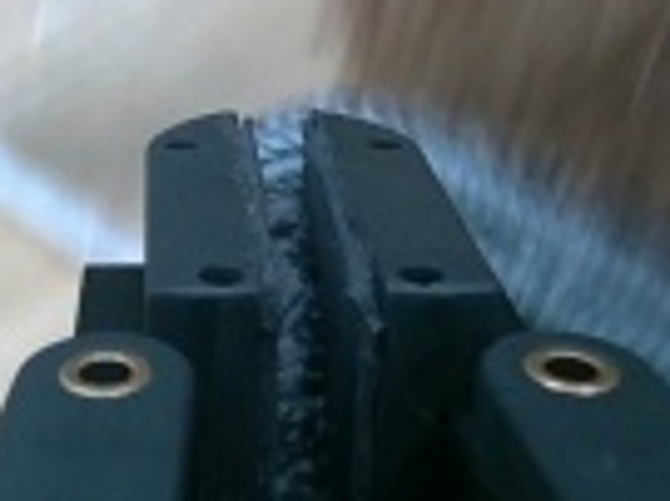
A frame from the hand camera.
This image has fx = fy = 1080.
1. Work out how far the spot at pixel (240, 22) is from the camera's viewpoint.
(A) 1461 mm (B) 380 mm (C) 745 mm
B
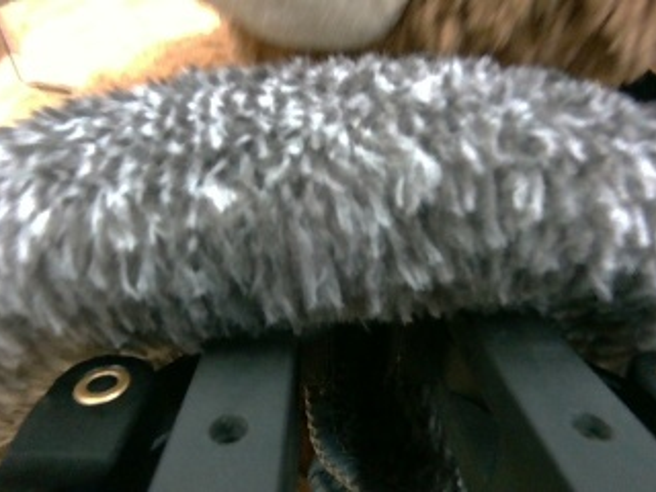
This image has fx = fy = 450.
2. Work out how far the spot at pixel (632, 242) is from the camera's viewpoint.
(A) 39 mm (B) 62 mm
B
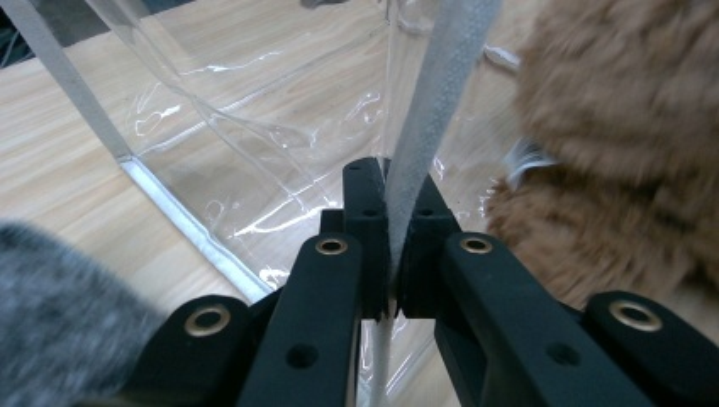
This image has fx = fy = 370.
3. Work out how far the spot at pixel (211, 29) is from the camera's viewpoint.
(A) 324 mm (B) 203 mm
A
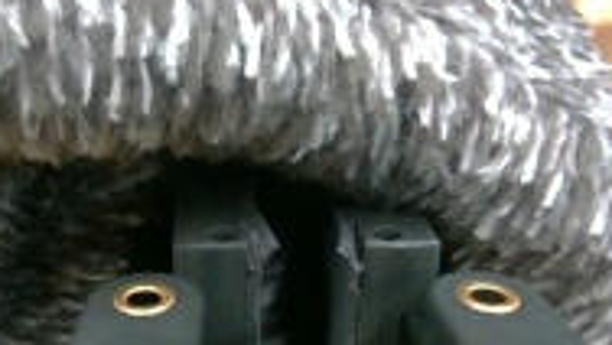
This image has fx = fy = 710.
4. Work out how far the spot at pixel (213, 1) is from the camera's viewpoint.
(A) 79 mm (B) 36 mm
A
